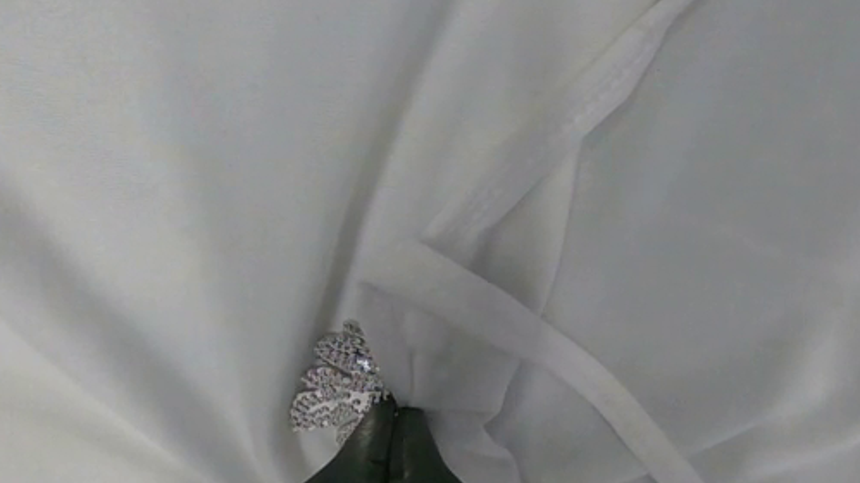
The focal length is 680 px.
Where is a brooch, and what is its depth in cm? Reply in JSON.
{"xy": [338, 387], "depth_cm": 15.0}
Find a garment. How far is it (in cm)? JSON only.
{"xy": [114, 183], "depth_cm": 12.6}
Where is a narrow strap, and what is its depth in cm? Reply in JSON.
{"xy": [543, 357], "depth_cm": 14.7}
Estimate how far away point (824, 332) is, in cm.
14.2
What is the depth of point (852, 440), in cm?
15.0
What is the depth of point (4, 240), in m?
0.132
